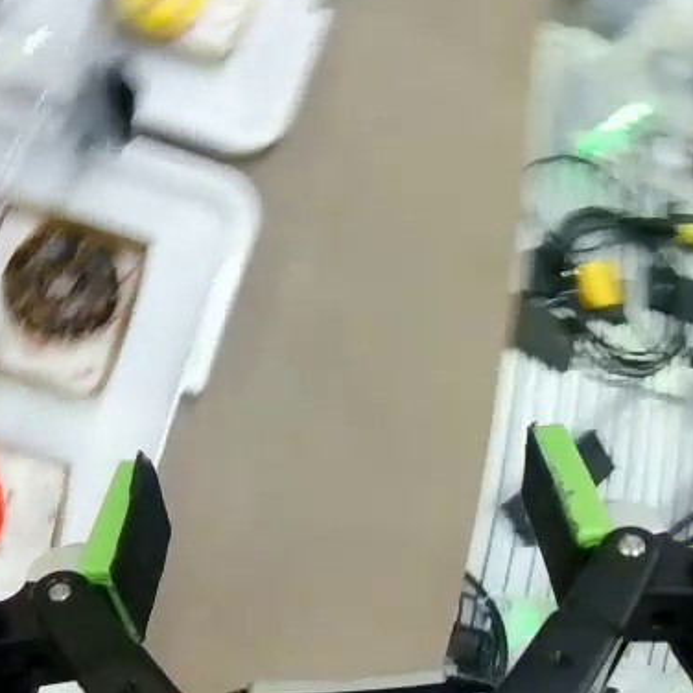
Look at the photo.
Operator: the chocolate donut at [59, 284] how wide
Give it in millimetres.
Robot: Maybe 89 mm.
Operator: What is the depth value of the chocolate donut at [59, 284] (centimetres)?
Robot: The chocolate donut at [59, 284] sits about 49.0 cm away.
